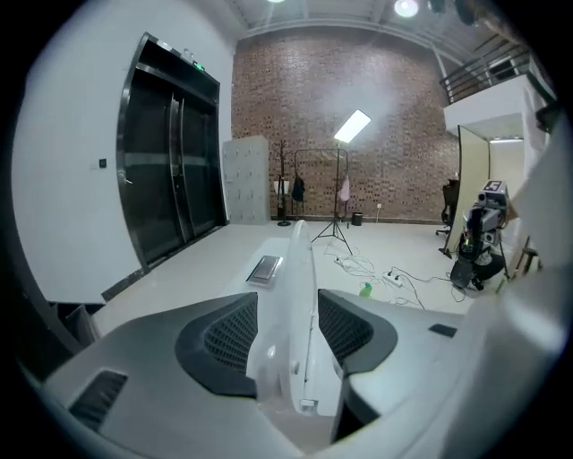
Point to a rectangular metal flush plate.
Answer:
(267,268)

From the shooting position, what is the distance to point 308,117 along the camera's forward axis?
2.39 m

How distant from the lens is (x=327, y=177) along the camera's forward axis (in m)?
2.73

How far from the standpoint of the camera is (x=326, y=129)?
7.915 ft

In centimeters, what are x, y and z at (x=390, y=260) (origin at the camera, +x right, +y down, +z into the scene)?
(125.7, 42.0, 139.7)

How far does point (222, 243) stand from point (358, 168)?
3005 mm

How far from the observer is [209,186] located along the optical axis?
2562 mm

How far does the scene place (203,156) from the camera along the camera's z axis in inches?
88.77

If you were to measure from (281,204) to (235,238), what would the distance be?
1.20m

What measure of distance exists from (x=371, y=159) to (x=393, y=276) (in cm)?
244.8

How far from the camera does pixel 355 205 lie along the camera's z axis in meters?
2.80

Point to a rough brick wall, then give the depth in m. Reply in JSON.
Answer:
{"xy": [394, 134], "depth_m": 2.130}

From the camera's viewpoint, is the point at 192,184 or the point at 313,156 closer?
the point at 192,184

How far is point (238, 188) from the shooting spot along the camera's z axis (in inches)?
106.95

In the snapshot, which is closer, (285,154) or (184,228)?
(184,228)

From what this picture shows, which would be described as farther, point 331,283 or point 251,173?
point 251,173

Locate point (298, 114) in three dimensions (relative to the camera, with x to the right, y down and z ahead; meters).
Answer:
(0.225, -2.388, 2.397)

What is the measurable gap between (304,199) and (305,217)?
1.336 feet

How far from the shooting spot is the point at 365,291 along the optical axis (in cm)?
83.4
